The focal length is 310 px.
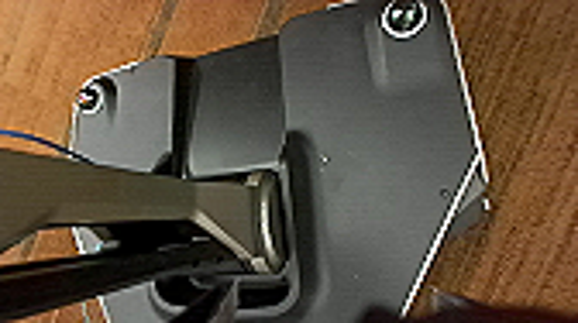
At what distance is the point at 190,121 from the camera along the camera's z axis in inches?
20.54

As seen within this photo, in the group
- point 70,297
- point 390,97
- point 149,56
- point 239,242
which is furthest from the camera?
point 149,56

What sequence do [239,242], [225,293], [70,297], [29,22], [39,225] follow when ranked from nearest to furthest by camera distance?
[225,293] < [39,225] < [70,297] < [239,242] < [29,22]

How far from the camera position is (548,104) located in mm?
565

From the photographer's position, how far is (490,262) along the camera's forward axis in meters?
0.576

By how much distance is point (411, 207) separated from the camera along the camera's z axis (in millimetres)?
362

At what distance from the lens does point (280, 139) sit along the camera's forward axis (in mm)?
457

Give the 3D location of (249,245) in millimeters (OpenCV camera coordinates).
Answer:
(-40, 87, 319)

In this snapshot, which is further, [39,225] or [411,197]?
[411,197]

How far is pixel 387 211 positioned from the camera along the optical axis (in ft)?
1.207

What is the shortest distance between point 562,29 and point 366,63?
0.441 meters

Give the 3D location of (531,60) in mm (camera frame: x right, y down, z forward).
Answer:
(453, -189, 578)

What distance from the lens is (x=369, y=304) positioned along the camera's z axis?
0.355 meters

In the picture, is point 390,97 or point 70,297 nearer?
point 70,297

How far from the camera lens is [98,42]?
0.938m

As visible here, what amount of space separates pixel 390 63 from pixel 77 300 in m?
0.398

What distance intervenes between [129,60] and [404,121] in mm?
824

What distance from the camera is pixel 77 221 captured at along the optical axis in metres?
0.184

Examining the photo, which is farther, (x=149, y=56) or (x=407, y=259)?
(x=149, y=56)

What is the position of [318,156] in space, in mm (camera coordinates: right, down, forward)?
(39, -7, 402)

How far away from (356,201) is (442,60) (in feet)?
0.672

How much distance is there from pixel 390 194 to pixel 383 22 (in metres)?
0.224

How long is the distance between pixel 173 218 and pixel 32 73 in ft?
3.665
